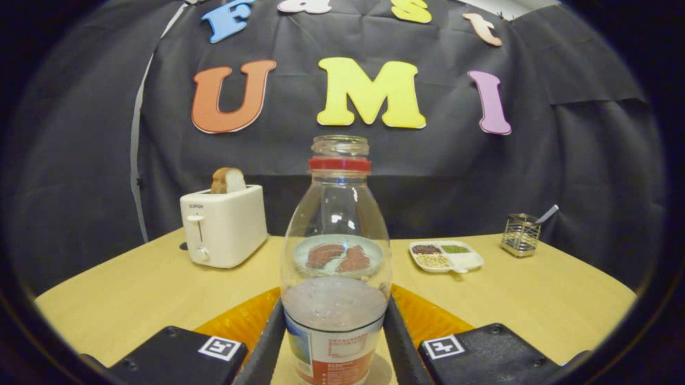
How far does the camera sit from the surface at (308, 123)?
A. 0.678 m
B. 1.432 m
A

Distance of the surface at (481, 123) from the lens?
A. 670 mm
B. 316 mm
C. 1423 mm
A

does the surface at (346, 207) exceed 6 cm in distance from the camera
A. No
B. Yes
B

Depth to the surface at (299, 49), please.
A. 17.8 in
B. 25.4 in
B

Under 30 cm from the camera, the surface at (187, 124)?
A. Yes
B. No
B

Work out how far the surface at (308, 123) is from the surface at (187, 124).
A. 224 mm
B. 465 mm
B

